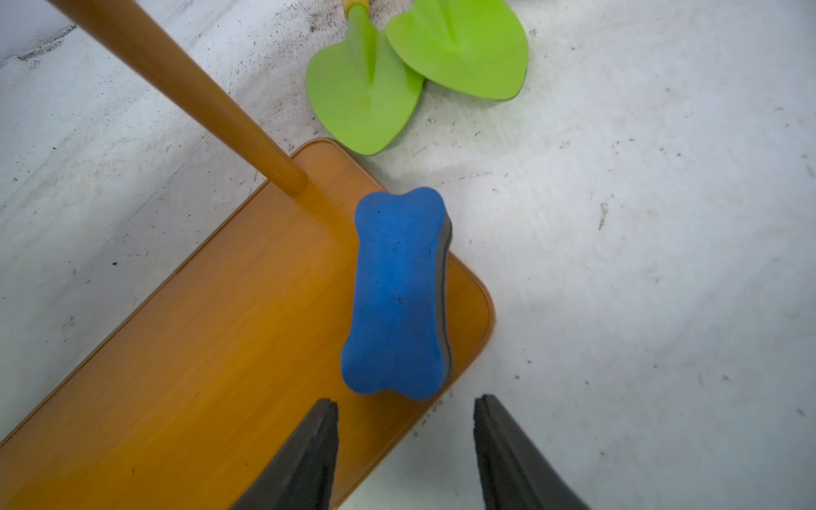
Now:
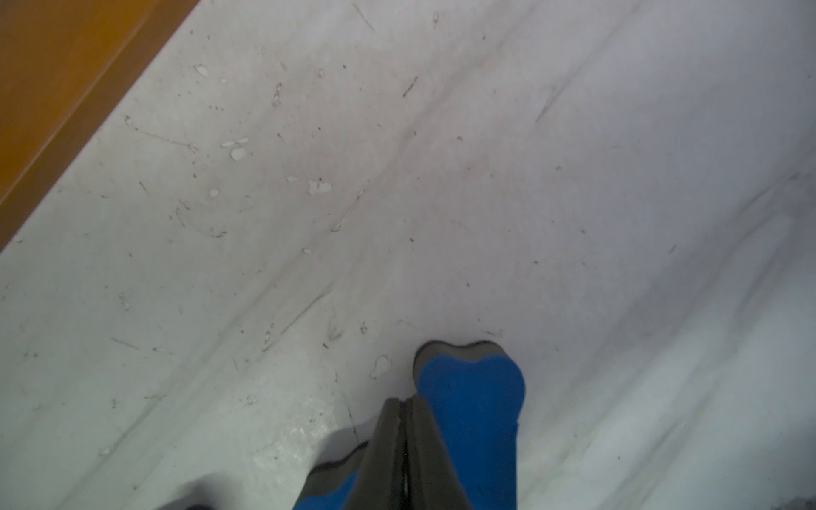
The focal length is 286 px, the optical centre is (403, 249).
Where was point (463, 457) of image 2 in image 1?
moved
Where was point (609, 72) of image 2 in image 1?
out of view
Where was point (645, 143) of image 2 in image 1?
out of view
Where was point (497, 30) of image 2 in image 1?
out of view
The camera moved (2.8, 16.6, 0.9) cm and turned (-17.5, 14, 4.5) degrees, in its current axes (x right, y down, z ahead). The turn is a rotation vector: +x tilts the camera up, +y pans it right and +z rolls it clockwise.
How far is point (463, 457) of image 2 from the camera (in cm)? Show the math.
Same point in image 1: it moved, so can't triangulate
Depth: about 8.8 cm
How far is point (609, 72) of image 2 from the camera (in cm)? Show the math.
Same point in image 1: out of view, so can't triangulate
Depth: about 11.9 cm
